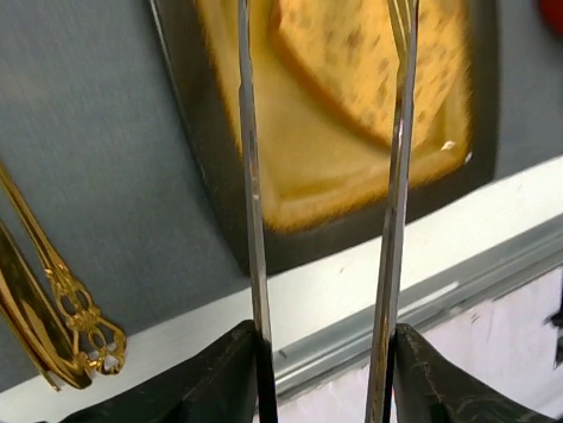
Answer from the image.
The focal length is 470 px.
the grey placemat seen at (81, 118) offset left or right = 114 mm to the left.
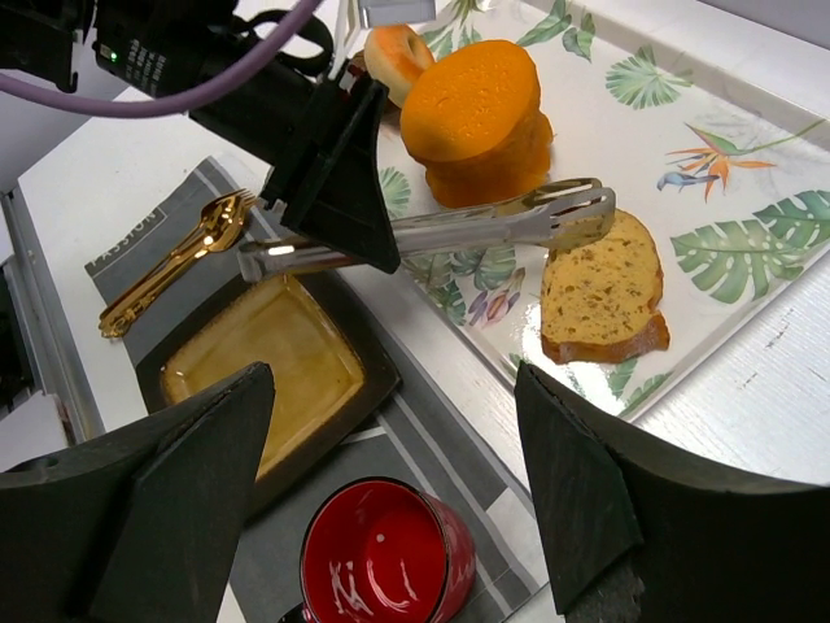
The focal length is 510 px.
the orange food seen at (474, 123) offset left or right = 48 mm to the right.
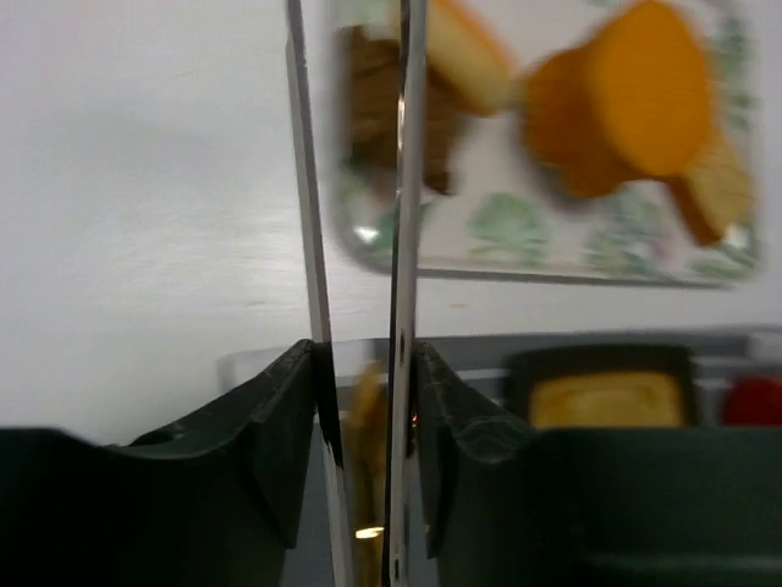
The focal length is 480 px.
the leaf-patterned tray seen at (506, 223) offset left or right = 102 mm to the right.
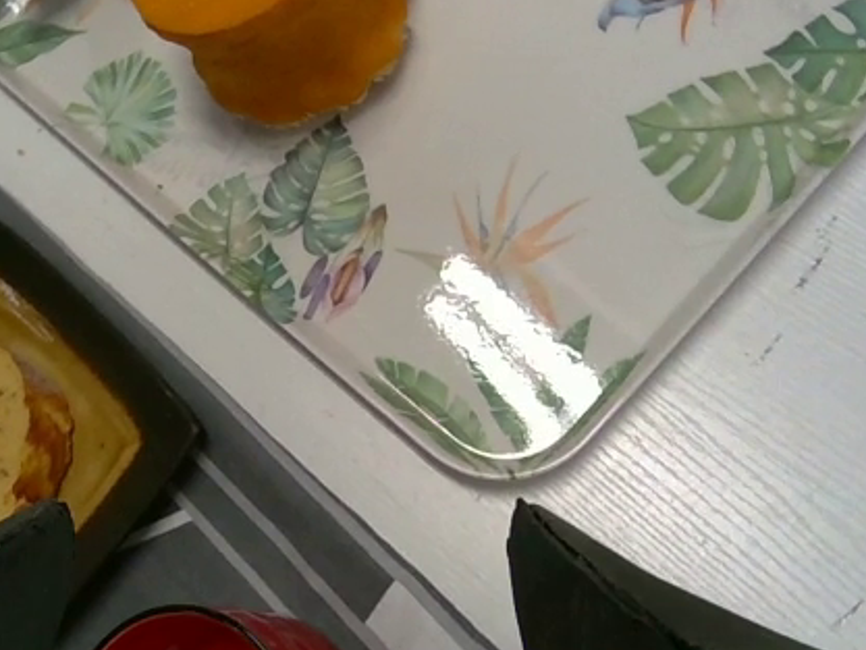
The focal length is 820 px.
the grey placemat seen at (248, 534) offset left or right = 29 mm to the left.
